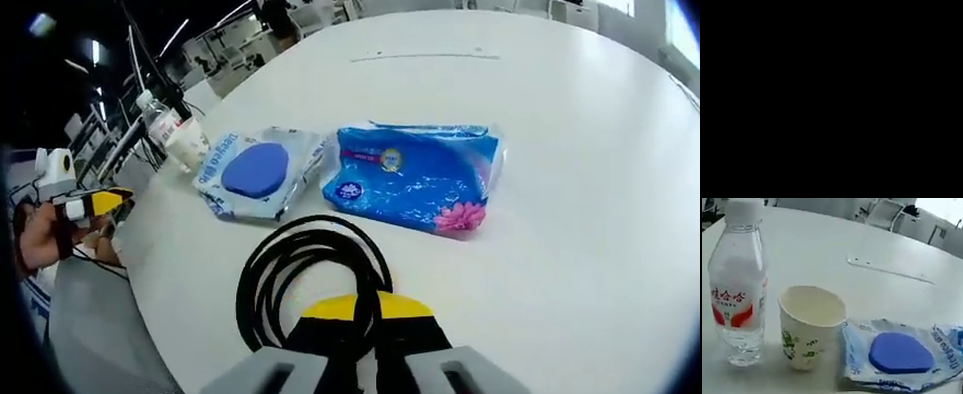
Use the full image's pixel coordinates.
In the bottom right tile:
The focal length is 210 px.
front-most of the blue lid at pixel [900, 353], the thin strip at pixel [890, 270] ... blue lid
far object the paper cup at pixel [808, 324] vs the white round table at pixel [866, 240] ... white round table
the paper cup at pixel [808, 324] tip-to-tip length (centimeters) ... 9.4
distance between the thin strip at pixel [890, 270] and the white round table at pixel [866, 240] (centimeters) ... 25.5
